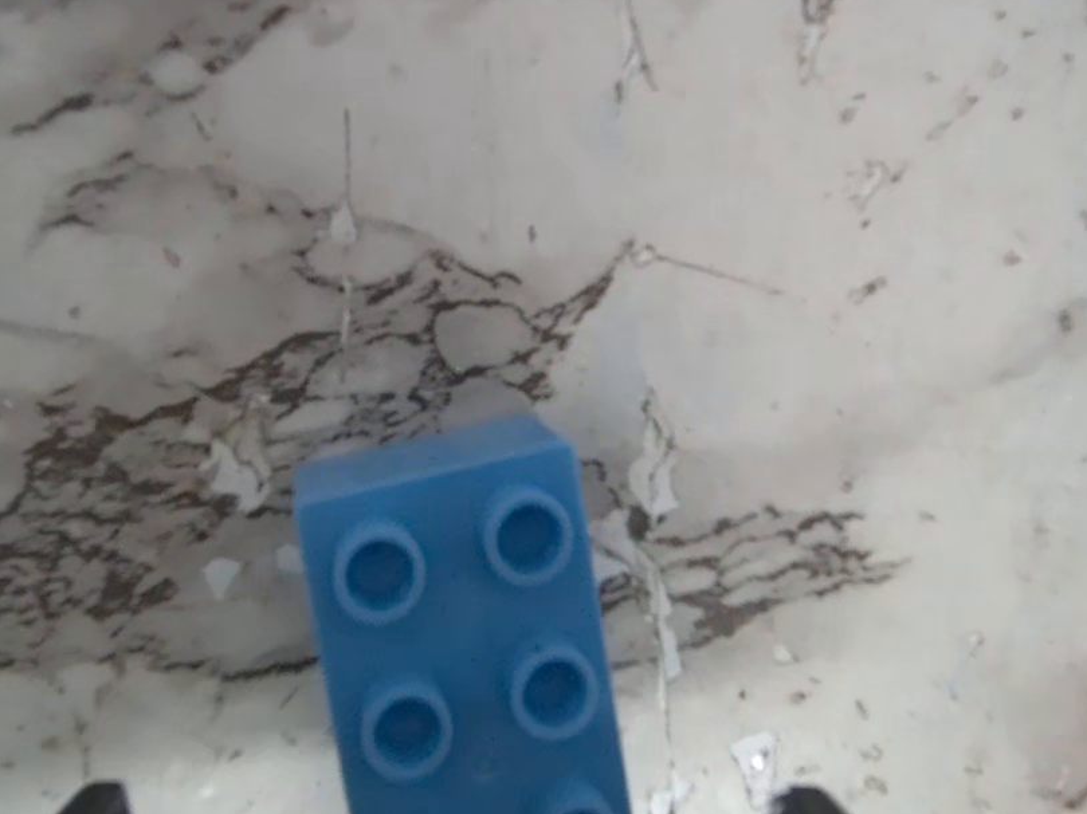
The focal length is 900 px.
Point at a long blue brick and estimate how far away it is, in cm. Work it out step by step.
Location: (471, 747)
Edge pixels: (342, 768), (617, 725)
Size in the image = sqrt((617 - 342)^2 + (768 - 725)^2) = 278 px
Actual size ≈ 3.0 cm
Depth = focal length * actual size / size in the image = 900 * 3.0 / 278 = 9.7 cm
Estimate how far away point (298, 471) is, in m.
0.108
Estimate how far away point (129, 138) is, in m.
0.110
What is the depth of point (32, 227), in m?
0.109
